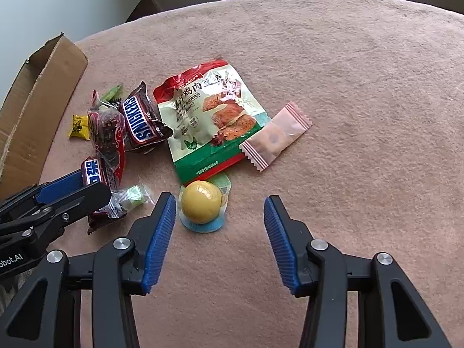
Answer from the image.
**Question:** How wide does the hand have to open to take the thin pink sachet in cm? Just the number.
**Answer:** 2.0

